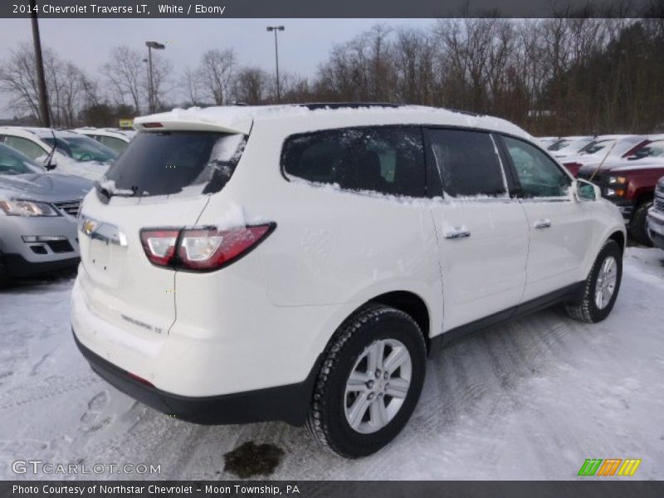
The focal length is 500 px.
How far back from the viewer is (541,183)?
379 centimetres

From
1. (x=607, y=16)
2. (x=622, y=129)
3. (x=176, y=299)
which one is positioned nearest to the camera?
(x=176, y=299)

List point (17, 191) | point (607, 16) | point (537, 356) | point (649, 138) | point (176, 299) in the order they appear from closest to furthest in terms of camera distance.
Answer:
point (176, 299)
point (537, 356)
point (17, 191)
point (649, 138)
point (607, 16)

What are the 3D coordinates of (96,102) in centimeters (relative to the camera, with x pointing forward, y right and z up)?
(4284, -1998, 1244)

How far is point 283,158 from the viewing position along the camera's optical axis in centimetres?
226

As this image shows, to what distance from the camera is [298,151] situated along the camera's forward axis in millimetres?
2322

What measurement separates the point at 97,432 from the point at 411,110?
8.31ft

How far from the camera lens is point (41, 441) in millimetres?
2709

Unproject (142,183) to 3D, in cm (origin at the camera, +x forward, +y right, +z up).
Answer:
(244, -92, 32)

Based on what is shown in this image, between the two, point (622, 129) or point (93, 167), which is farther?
point (622, 129)

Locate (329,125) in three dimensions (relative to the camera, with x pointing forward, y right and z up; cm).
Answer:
(247, -1, 60)

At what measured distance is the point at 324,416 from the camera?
2354 mm

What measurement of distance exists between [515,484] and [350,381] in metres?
0.93

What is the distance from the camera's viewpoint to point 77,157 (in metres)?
9.15

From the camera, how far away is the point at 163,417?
2953 mm

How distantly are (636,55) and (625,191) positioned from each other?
34.2m

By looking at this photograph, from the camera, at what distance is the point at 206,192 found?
6.93ft

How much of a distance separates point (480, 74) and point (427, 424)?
40.0 metres

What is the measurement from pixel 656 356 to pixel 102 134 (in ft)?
44.6

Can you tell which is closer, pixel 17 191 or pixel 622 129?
pixel 17 191

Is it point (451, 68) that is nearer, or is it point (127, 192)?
point (127, 192)

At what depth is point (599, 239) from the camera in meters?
4.25

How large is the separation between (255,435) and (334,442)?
1.94 ft
